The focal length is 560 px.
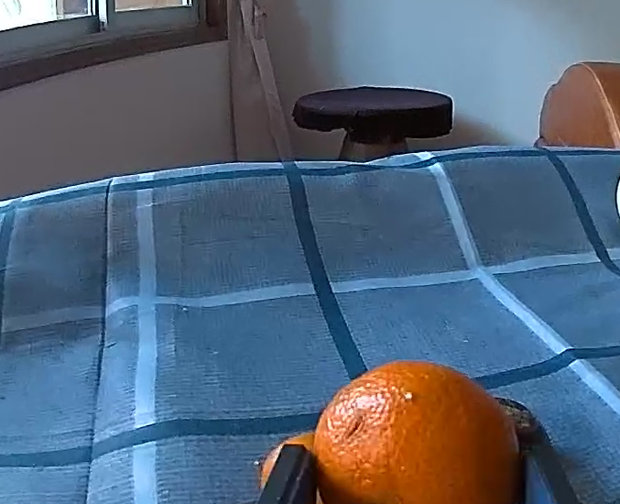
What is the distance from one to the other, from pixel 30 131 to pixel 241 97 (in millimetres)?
1194

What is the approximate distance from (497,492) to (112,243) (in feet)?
1.015

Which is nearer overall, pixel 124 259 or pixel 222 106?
pixel 124 259

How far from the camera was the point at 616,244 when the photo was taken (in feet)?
1.249

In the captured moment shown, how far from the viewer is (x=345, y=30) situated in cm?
246.3

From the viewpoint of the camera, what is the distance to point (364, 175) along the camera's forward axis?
0.397 m

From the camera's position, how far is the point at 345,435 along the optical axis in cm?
10.9

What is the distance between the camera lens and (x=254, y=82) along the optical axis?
2394mm

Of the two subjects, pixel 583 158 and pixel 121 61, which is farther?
pixel 121 61

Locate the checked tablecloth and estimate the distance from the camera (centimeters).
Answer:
(188, 324), 30.6 centimeters

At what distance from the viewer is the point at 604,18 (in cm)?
205.8

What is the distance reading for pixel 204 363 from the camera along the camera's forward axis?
0.277 m

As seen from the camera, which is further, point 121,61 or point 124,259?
point 121,61

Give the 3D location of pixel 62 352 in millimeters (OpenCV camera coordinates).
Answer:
(-142, 52, 296)

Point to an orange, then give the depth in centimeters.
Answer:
(418, 464), 10.0 centimeters

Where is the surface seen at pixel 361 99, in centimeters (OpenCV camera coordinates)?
(19.0, -61.2, 219.8)

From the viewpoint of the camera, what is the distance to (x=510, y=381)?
0.825ft

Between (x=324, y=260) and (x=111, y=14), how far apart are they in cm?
171.3

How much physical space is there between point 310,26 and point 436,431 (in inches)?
103.84
